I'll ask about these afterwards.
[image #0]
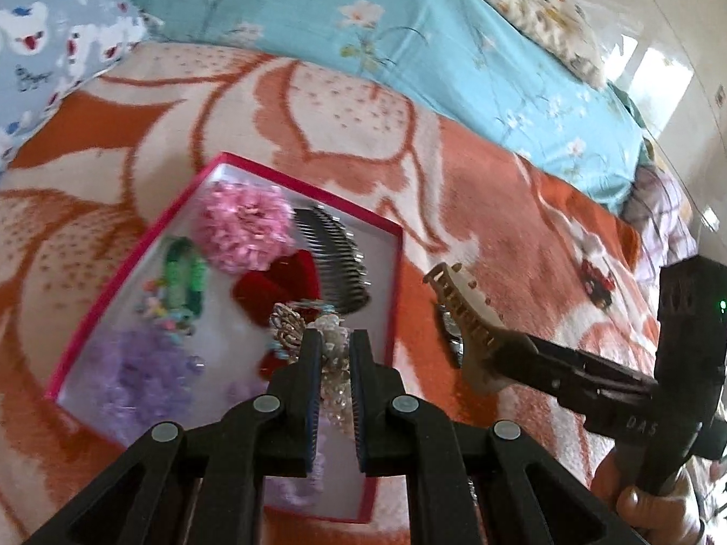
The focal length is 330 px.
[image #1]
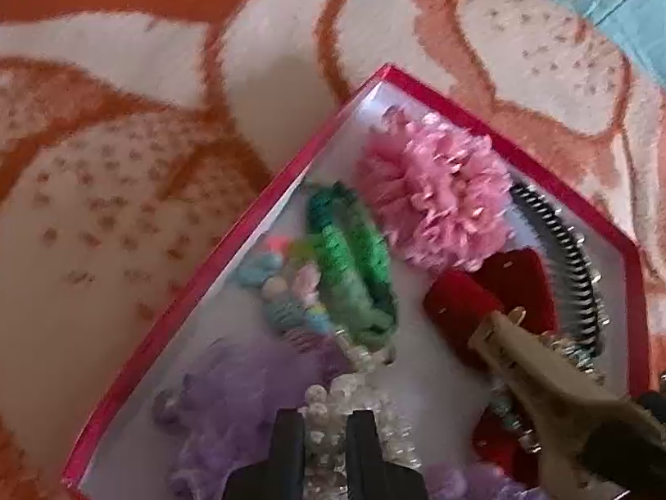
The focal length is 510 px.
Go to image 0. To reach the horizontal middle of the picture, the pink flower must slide right.
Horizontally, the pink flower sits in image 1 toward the right.
